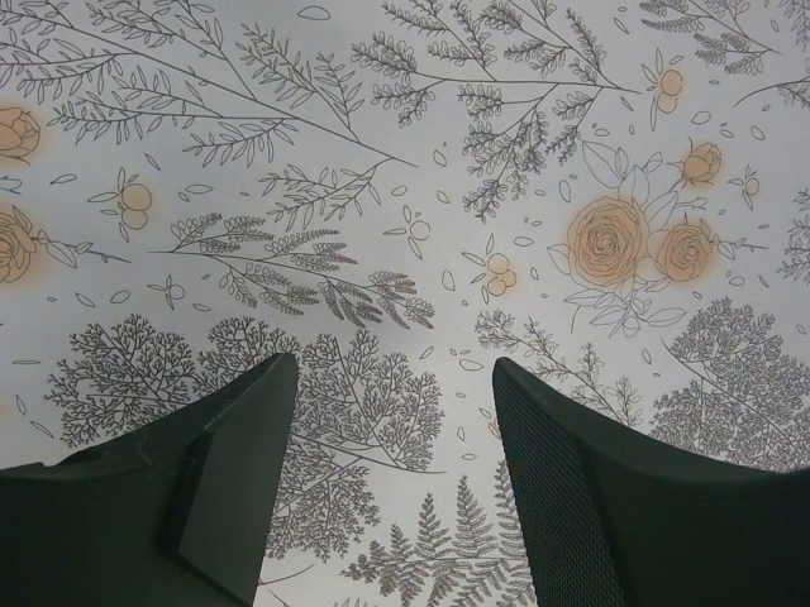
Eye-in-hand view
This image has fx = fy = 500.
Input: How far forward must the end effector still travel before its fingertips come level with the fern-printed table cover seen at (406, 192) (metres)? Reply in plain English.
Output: The fern-printed table cover seen at (406, 192) lies ahead of the gripper tips, along the gripper axis, by 0.079 metres.
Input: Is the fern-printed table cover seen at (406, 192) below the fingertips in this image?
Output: No.
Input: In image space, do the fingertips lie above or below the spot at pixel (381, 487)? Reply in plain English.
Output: The fingertips appear above the spot at pixel (381, 487) in the frame.
